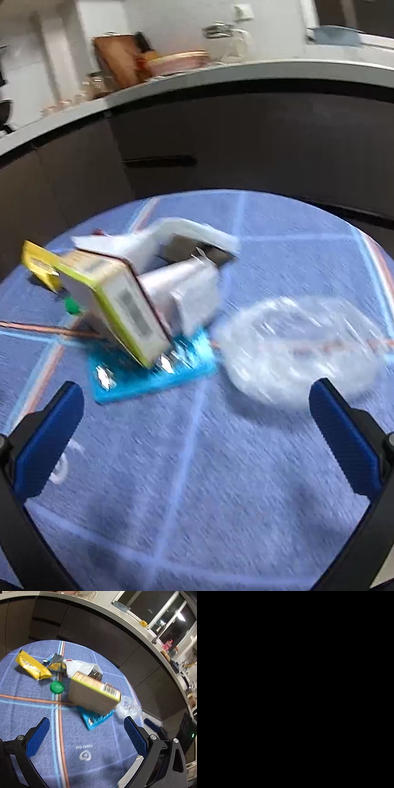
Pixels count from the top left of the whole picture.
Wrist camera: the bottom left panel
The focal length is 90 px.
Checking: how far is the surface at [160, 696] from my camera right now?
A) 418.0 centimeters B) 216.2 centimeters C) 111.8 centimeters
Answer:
C
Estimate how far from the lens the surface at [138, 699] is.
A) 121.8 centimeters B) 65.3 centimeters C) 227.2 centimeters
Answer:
A
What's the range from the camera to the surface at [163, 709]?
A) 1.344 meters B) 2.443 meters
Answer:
A
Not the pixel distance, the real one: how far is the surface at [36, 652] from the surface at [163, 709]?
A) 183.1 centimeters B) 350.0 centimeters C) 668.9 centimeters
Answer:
A
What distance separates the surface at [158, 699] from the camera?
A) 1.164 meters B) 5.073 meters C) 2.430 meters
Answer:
A
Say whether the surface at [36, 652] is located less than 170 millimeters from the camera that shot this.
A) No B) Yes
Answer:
A
